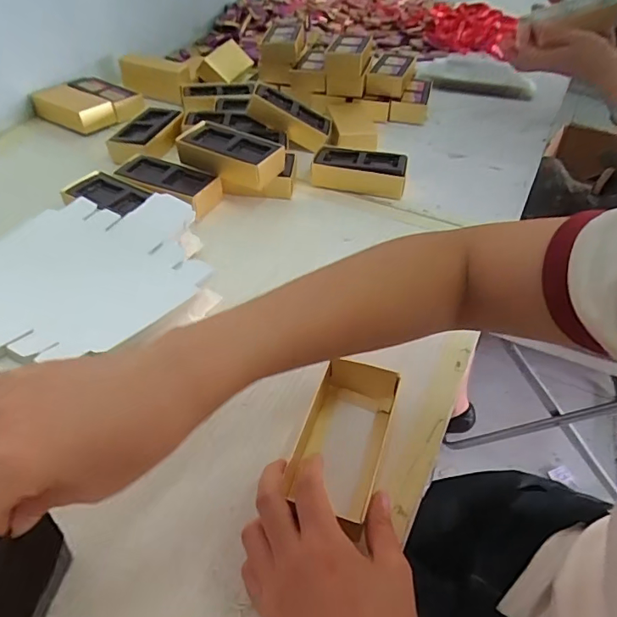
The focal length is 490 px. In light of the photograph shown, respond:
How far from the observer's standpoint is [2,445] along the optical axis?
0.188m

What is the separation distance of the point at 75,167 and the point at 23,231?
25.1 cm

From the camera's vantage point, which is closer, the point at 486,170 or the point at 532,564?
the point at 532,564

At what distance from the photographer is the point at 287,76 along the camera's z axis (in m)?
0.759

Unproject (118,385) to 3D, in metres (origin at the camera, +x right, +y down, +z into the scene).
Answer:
(-0.085, 0.034, 0.219)

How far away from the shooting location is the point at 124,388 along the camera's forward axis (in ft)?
0.717

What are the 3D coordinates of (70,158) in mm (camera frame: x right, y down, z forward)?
(-321, -202, 663)

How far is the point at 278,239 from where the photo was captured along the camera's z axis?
0.536m

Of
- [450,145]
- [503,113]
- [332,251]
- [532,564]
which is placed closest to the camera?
[532,564]

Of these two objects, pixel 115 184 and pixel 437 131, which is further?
pixel 437 131

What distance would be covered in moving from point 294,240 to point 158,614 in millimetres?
366

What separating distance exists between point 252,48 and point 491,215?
0.633 m

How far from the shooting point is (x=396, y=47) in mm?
1054

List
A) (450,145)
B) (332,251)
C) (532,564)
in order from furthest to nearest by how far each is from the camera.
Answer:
(450,145) → (332,251) → (532,564)

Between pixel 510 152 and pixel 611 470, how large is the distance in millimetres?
914

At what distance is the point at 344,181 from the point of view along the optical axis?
600 millimetres

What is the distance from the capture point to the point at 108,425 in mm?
206

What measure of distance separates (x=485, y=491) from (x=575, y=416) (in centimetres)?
50.0

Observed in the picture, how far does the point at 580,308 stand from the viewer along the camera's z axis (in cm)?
26.0

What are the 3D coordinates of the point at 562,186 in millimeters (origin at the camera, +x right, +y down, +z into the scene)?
(497, -240, 960)

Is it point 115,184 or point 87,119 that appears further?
point 87,119

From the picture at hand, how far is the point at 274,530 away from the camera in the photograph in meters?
0.266

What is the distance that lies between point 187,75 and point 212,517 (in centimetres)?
70.0
